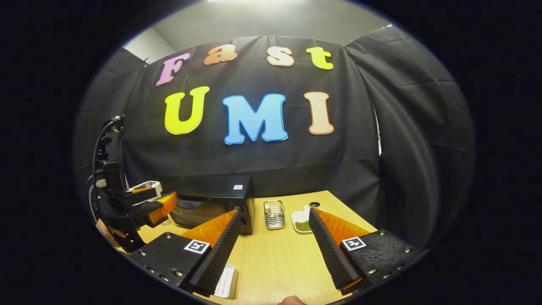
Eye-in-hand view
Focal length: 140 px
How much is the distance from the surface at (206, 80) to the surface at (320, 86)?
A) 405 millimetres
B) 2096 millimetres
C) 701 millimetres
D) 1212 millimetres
C) 701 millimetres

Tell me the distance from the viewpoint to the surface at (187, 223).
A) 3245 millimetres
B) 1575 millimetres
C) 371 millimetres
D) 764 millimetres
C) 371 millimetres

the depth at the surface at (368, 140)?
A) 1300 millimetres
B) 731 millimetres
B) 731 millimetres

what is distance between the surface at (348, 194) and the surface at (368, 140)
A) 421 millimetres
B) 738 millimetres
A) 421 millimetres

